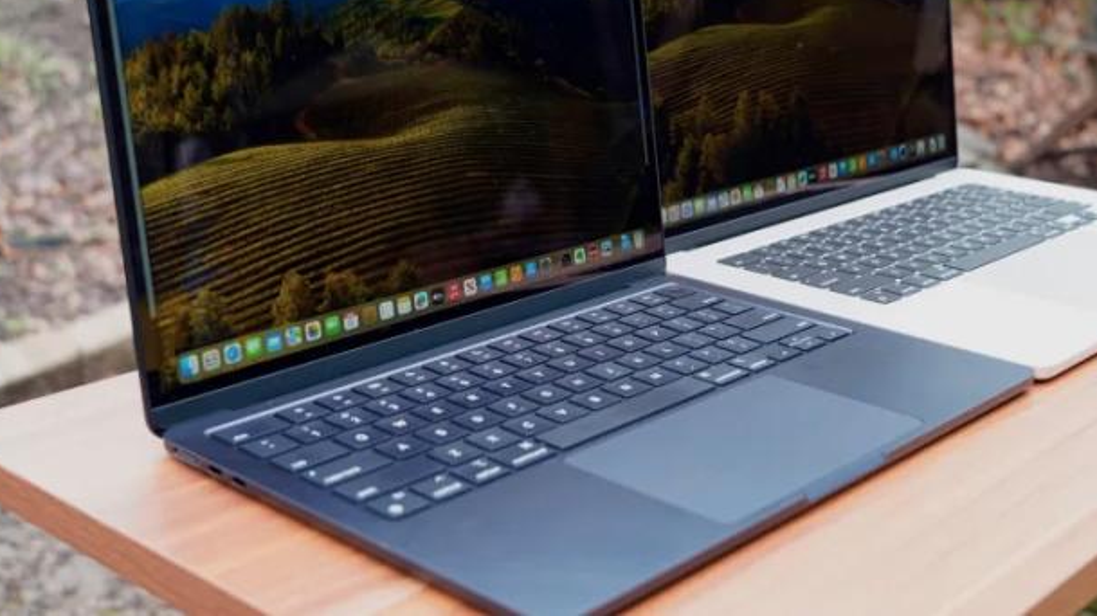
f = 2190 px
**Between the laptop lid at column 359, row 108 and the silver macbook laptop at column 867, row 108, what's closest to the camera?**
laptop lid

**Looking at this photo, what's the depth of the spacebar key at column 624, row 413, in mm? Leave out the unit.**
899

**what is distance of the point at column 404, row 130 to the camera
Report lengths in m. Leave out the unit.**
0.961

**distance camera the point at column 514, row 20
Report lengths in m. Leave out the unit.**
1.010

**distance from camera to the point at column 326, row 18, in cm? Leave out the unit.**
93.8

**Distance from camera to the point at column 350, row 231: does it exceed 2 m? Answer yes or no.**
No.

